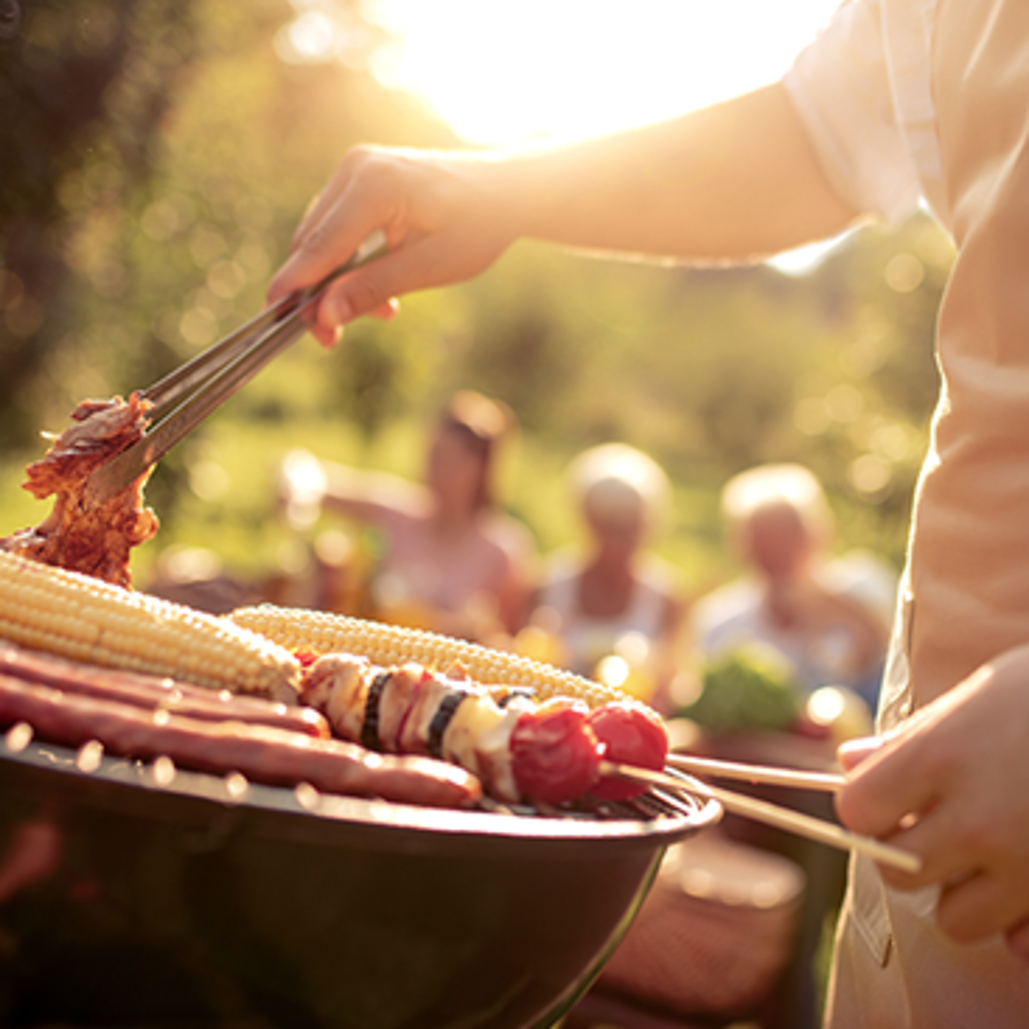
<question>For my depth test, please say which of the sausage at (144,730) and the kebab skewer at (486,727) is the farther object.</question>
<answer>The kebab skewer</answer>
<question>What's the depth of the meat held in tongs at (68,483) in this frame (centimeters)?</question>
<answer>Approx. 60.6 cm</answer>
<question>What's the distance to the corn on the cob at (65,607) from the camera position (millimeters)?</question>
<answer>Approx. 543 mm</answer>
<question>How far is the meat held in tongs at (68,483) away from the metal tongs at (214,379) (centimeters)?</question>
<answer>Approx. 8.6 cm</answer>
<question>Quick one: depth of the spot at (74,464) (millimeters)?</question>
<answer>Approx. 603 mm</answer>
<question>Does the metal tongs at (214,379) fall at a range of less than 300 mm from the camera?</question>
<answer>No</answer>
